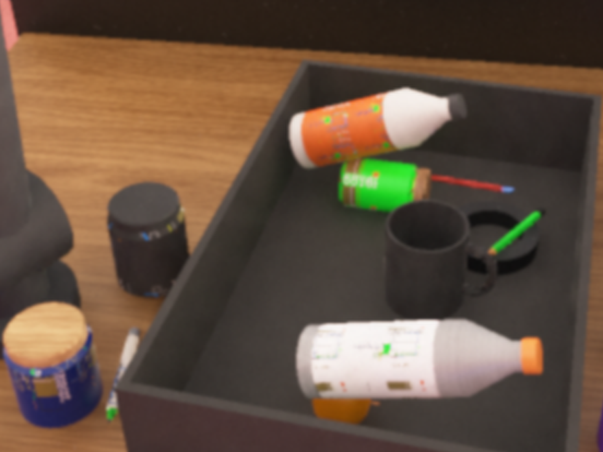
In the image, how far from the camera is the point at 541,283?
1141 mm

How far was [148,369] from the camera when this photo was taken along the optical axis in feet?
3.057

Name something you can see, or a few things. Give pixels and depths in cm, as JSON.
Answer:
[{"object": "bottle", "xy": [369, 126], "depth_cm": 117.5}, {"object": "mug", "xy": [430, 273], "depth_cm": 105.4}]

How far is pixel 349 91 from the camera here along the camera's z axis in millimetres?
1330

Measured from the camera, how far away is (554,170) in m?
1.311

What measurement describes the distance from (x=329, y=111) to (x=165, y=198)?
9.33 inches

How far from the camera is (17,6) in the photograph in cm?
163.6

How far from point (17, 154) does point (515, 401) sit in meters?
0.554

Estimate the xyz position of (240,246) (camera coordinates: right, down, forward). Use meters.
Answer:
(-0.070, 0.023, 1.151)

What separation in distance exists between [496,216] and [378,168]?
0.521 feet

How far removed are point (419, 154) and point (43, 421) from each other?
0.617 m

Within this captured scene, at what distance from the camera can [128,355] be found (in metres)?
1.068

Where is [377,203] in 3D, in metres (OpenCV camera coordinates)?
(0.095, -0.028, 1.227)

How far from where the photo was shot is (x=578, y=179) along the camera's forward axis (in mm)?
1294

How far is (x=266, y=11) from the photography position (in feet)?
5.122
